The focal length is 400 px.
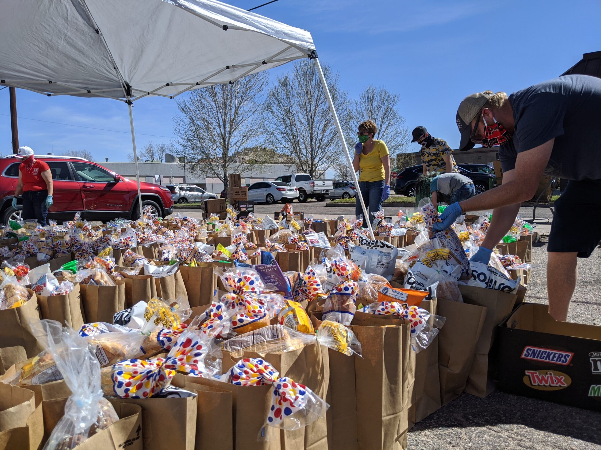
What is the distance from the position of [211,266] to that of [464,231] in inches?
85.0

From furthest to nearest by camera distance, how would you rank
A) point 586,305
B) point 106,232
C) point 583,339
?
point 106,232 > point 586,305 > point 583,339

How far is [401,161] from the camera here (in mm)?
31500

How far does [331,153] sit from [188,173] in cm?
2464

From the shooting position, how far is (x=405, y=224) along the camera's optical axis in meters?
4.67

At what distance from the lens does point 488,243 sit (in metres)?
2.60

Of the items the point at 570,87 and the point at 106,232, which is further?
the point at 106,232

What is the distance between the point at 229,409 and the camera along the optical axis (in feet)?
3.44

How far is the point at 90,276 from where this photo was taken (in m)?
2.18

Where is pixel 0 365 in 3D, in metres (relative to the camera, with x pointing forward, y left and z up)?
(1.56, 1.18, -0.55)

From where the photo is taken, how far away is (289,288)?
1.96 meters

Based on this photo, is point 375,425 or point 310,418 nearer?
point 310,418

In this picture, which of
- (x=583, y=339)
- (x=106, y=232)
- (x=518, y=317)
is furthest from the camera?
(x=106, y=232)

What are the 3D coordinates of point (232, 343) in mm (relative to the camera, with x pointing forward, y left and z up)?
(1411, 241, -423)

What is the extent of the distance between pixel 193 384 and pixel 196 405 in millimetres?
83

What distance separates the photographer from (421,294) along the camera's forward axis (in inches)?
69.7

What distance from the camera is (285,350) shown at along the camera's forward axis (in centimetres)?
134

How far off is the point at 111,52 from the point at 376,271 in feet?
16.4

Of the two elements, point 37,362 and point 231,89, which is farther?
point 231,89

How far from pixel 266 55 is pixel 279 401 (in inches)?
187

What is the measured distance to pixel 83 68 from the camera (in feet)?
18.9

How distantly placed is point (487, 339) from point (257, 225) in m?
3.25

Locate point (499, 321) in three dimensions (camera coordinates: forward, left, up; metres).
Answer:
(1.96, -0.98, -0.48)
